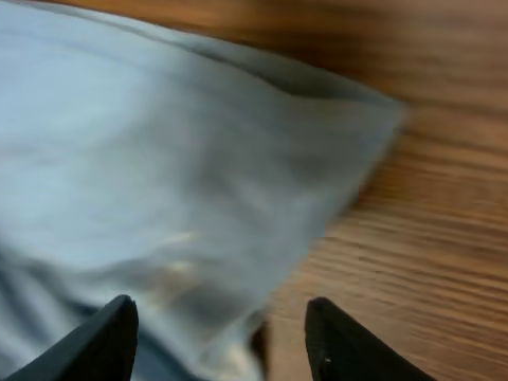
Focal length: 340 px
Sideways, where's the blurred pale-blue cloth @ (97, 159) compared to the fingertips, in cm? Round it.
left: 5 centimeters

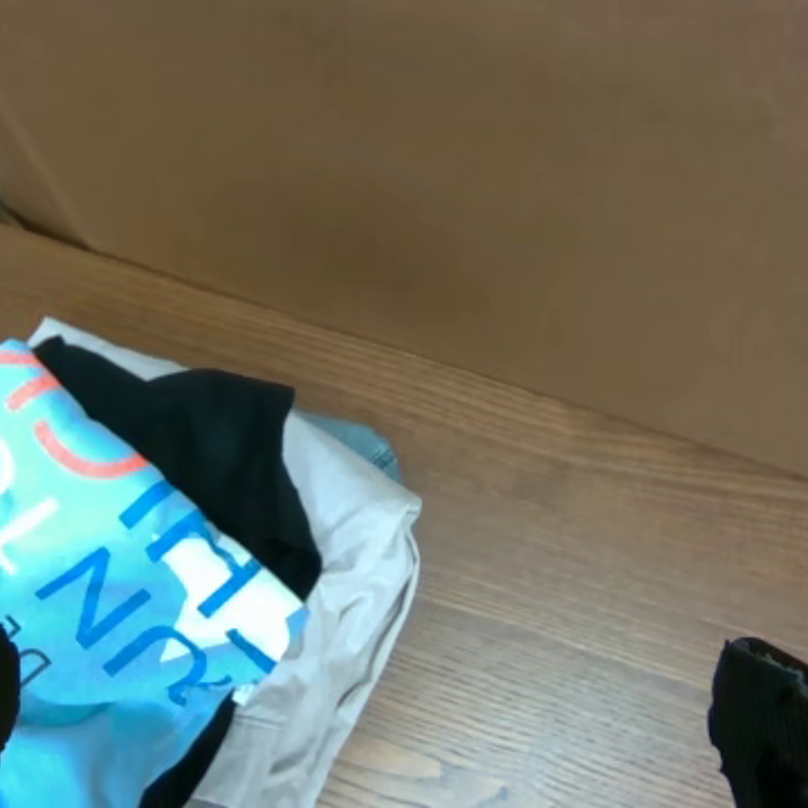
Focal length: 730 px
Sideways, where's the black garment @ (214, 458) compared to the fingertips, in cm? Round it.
left: 8 centimeters

